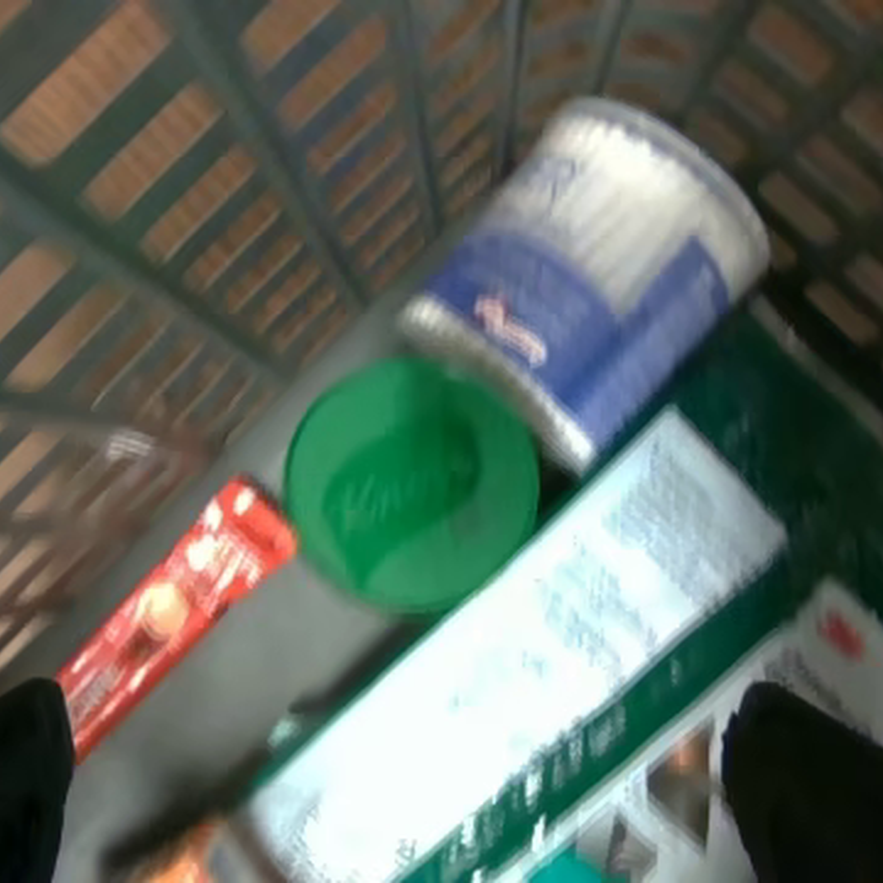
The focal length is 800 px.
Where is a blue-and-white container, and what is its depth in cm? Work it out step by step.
Position in the image: (594, 273)
Opposite edges: (500, 386), (697, 147)
Span in pixels = sqrt((697 - 500)**2 + (386 - 147)**2) = 310 px
Actual span ~ 8.2 cm
Depth = focal length * actual span / span in pixels = 800 * 8.2 / 310 = 21.2 cm
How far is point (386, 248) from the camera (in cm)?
24.9
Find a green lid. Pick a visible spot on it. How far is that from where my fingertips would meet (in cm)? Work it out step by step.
Where the fingertips would meet: pixel (383, 724), depth ~ 9.5 cm
Green lid: pixel (410, 491), depth ~ 20.6 cm
Ahead = object depth - fingertip depth = 20.6 - 9.5 = 11.1 cm
Right of the fingertips ~ 0.6 cm
Down from the fingertips ~ -2.1 cm
Distance = sqrt(ahead**2 + right**2 + down**2) = sqrt(11.1**2 + 0.6**2 + (-2.1)**2) = 11.3 cm
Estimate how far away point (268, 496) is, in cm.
28.9
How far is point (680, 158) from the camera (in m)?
0.211
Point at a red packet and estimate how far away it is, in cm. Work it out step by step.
Position in the image: (234, 548)
Opposite edges: (135, 592), (190, 649)
Span in pixels = sqrt((190 - 135)**2 + (649 - 592)**2) = 79 px
Actual span ~ 2.8 cm
Depth = focal length * actual span / span in pixels = 800 * 2.8 / 79 = 28.4 cm
